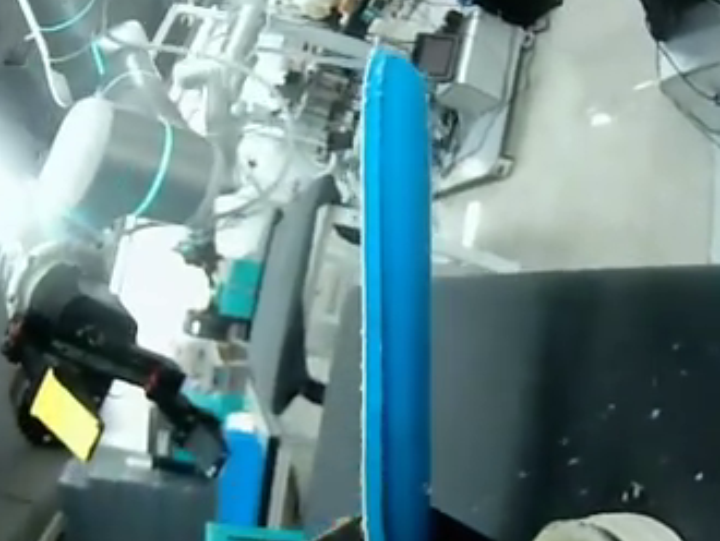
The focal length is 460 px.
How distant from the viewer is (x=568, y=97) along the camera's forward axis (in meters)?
1.460

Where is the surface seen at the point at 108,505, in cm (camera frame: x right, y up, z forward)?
(-103.3, -86.9, 146.1)

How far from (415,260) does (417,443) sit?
0.031 m

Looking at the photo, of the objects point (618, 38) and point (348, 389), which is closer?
point (348, 389)

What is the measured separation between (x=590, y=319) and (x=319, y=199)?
3.717 ft

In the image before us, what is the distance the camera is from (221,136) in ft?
4.343

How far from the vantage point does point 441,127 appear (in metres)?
2.126

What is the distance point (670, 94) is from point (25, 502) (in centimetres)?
555.7

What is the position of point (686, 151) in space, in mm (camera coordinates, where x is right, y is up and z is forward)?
(795, 339, 922)

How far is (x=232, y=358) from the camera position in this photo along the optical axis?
509.5 cm

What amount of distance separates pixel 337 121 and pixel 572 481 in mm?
3898

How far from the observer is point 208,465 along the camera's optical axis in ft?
0.807

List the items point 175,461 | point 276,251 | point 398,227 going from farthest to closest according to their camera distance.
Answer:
point 276,251
point 175,461
point 398,227

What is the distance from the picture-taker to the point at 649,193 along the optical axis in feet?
3.377

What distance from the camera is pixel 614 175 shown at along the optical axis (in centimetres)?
117.1

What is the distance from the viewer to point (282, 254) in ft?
5.872

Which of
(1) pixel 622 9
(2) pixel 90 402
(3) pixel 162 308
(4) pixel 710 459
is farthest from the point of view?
(3) pixel 162 308

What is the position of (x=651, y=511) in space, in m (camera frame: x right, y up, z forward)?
(0.128, -0.102, 0.153)

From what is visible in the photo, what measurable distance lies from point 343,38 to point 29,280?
1931 mm

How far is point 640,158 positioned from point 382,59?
4.197 feet

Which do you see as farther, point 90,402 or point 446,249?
point 446,249

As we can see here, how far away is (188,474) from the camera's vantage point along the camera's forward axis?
5.488 ft

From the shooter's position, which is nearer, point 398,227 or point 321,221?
point 398,227
